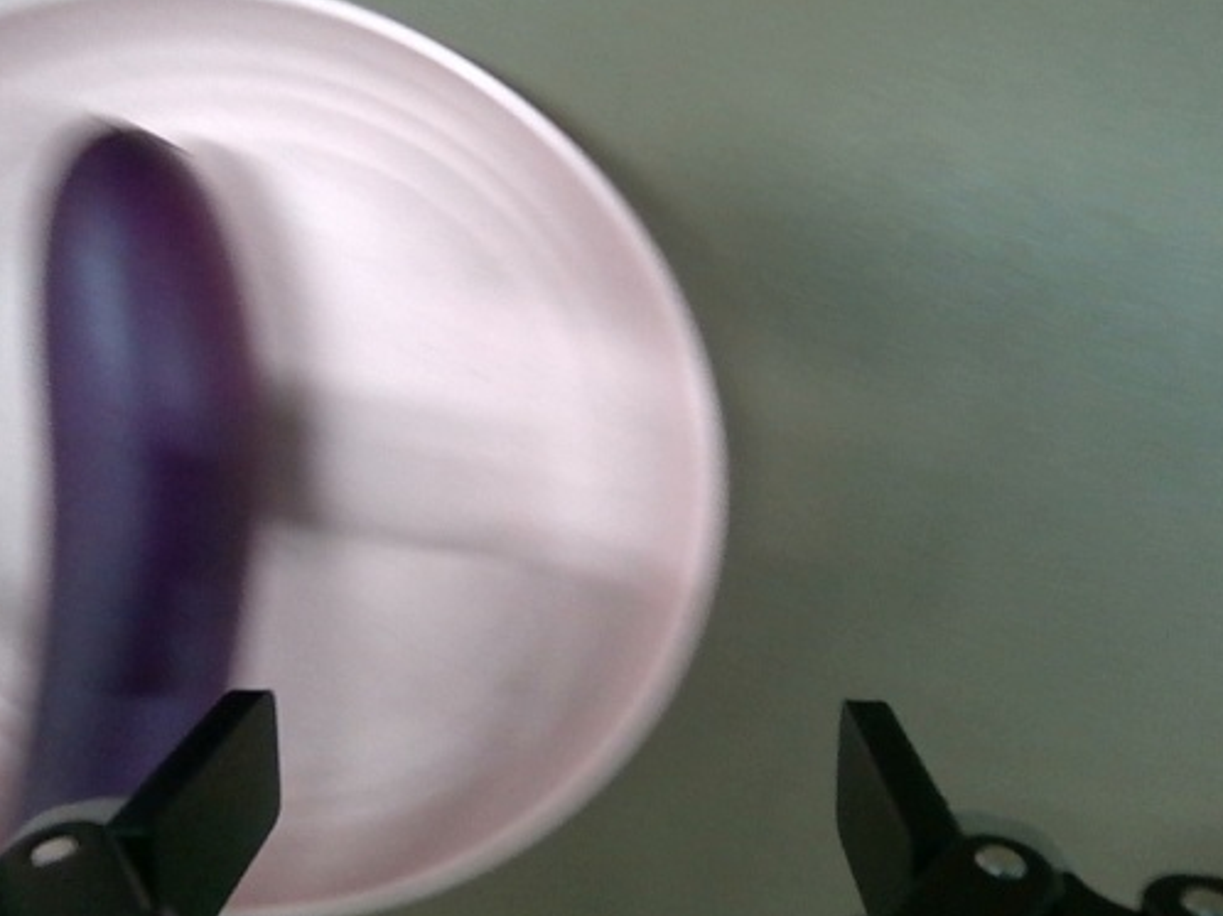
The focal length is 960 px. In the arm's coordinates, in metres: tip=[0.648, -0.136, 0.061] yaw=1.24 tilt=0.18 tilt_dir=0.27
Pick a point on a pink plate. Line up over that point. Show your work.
Pink plate: at (467, 607)
Where the gripper would land: (550, 618)
Error right in the image ≈ -0.018 m
Error up in the image ≈ 0.001 m
Image right, in the arm's axes = (cos(yaw), sin(yaw)) = (cos(1.24), sin(1.24)) = (0.325, 0.946)
Image up, in the arm's axes = (-sin(yaw), cos(yaw)) = (-0.946, 0.325)
Move = error right · image right + error up · image up = -0.018 · (0.325, 0.946) + 0.001 · (-0.946, 0.325) = (-0.007, -0.017) m
New position = tip + move = (0.648, -0.136) + (-0.007, -0.017) = (0.641, -0.153) m
Distance to move = √((-0.007)² + (-0.017)²) = 0.018 m
Already lined up (within 0.02 m)? 0.018 < 0.02, so yes
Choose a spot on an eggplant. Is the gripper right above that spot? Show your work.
Eggplant: at (133, 470)
Where the gripper would land: (550, 618)
Error right in the image ≈ -0.070 m
Error up in the image ≈ 0.050 m
Image right, in the arm's axes = (cos(yaw), sin(yaw)) = (cos(1.24), sin(1.24)) = (0.325, 0.946)
Image up, in the arm's axes = (-sin(yaw), cos(yaw)) = (-0.946, 0.325)
Move = error right · image right + error up · image up = -0.070 · (0.325, 0.946) + 0.050 · (-0.946, 0.325) = (-0.070, -0.050) m
New position = tip + move = (0.648, -0.136) + (-0.070, -0.050) = (0.578, -0.186) m
Distance to move = √((-0.070)² + (-0.050)²) = 0.086 m
Lined up (within 0.02 m)? 0.086 ≥ 0.02, so no
